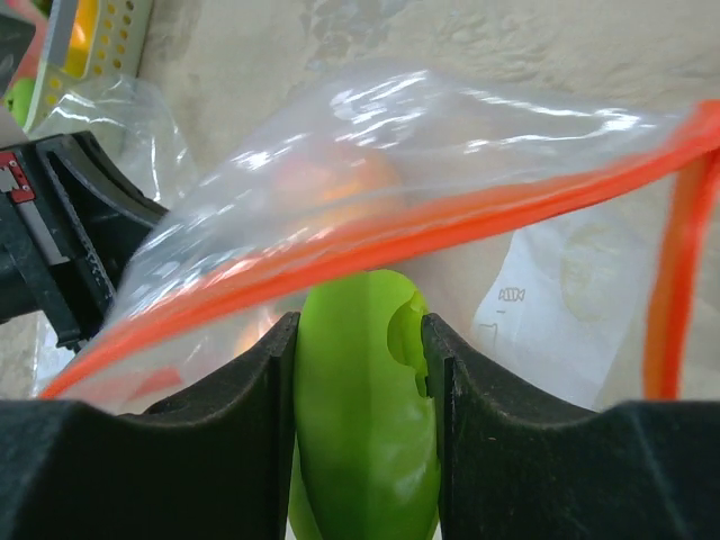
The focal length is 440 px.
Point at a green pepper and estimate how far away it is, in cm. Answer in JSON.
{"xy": [366, 466], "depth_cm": 10.6}
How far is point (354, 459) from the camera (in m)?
0.107
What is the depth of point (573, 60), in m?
0.227
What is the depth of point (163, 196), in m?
0.391
